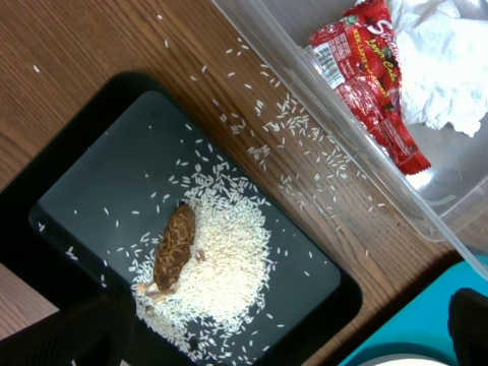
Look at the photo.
Q: Which of the black tray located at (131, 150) and the red wrapper has the smaller distance to the fingertips?
A: the red wrapper
